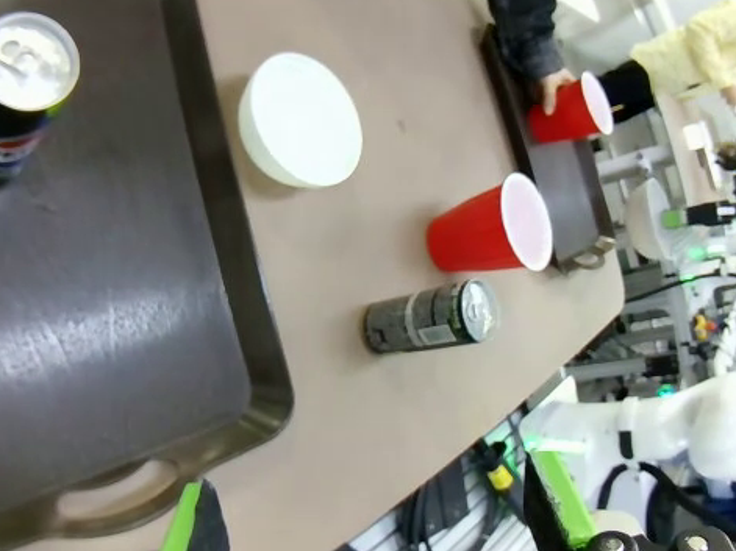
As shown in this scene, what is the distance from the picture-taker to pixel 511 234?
0.523 metres

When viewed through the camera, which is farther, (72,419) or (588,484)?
(588,484)

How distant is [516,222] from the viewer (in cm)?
53.3

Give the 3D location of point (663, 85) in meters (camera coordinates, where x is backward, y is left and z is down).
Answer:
(-2.115, -1.275, -0.807)

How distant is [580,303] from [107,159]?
756 mm

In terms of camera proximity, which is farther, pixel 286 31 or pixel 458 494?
pixel 458 494

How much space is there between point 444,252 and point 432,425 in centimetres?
17.8

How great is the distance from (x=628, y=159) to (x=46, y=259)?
8.216ft

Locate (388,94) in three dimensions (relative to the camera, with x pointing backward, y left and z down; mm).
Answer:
(-600, -23, -198)

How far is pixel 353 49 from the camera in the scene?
0.573m

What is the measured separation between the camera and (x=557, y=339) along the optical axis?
793mm

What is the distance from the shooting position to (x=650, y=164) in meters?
2.261

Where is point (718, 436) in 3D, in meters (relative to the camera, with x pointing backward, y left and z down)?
(-0.728, -0.535, 0.246)

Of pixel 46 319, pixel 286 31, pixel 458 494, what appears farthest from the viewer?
pixel 458 494

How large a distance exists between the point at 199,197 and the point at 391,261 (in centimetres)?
21.4

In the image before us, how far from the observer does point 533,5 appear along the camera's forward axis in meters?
0.709

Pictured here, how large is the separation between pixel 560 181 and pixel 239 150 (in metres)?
0.635

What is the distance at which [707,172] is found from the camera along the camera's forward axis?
2.246 meters

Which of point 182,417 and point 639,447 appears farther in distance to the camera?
point 639,447

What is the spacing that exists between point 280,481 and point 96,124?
0.968 ft

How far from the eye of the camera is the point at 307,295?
0.466 m

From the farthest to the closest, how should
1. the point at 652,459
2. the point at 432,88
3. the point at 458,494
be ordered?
the point at 652,459, the point at 458,494, the point at 432,88

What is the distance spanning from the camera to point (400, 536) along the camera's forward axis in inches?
27.29
